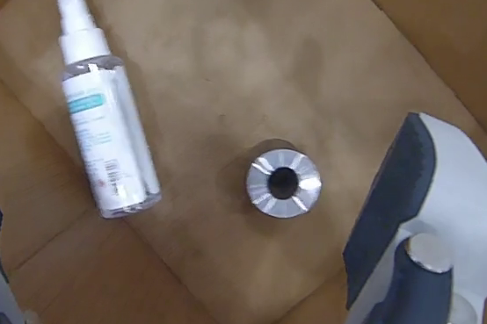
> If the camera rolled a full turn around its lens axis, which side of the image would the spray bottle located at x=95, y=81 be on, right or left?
Left.
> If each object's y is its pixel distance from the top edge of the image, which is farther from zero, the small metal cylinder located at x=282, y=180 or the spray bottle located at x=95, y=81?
The small metal cylinder.
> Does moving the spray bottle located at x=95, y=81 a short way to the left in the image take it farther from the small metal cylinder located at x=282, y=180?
Yes.
